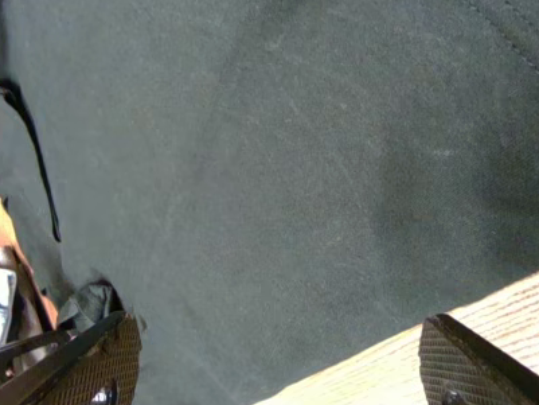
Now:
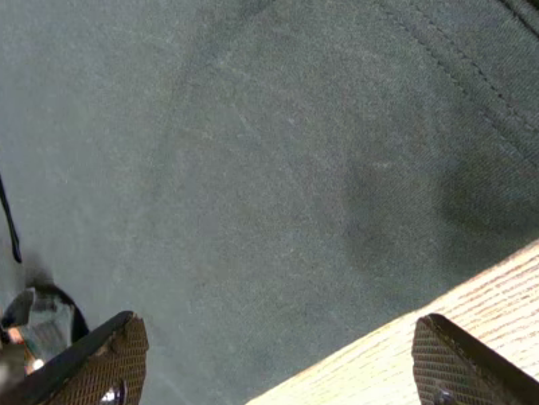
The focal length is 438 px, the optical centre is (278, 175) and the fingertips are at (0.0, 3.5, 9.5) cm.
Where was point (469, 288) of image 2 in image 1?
[527, 284]
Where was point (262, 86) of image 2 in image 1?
[314, 70]
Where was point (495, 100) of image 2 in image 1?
out of view
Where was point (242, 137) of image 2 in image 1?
[290, 123]
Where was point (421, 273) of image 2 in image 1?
[479, 267]
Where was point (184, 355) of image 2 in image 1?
[220, 339]
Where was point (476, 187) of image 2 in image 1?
out of view
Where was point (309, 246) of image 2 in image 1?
[358, 235]
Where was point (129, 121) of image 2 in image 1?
[173, 105]
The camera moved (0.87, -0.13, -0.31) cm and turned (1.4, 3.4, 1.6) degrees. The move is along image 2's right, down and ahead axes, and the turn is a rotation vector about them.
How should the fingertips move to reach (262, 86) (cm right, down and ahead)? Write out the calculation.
In image 1: (314, 70)
Lens distortion: small
Corrected for the turn = (314, 70) rotated by (-1.4, -3.4, -1.6) degrees = (285, 81)
Parallax in x = 285 − 262 = 23 px
Pixels from centre = 285 − 278 = 7 px
Depth = (focal length × move right − pixels from centre × move ahead) ÷ parallax = (438 × 0.87 − 7 × (-0.31)) ÷ 23 = (381.06 − (-2.17)) ÷ 23 = 383.23 ÷ 23 = 16.7 cm
Right of the camera = (x − centre x) × depth ÷ focal length = (262 − 278) × 16.7 ÷ 438 = -0.6 cm
Down from the camera = (y − centre y) × depth ÷ focal length = (86 − 175) × 16.7 ÷ 438 = -3.4 cm
From the fingertips = (right, down, depth) − fingertips = (-0.6, -3.4, 16.7) − (0.0, 3.5, 9.5) = (-0.6, -6.9, 7.2) cm
Is that point where the fingertips would close? no
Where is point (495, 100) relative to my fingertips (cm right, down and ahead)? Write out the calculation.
In image 1: out of view, so can't triangulate
Estimated depth ≈ 11.1 cm
Right of the camera = (x − centre x) × depth ÷ focal length = (495 − 278) × 11.1 ÷ 438 = 5.5 cm
Down from the camera = (y − centre y) × depth ÷ focal length = (100 − 175) × 11.1 ÷ 438 = -1.9 cm
From the fingertips = (right, down, depth) − fingertips = (5.5, -1.9, 11.1) − (0.0, 3.5, 9.5) = (5.5, -5.4, 1.6) cm
Is that point where the fingertips would close? no
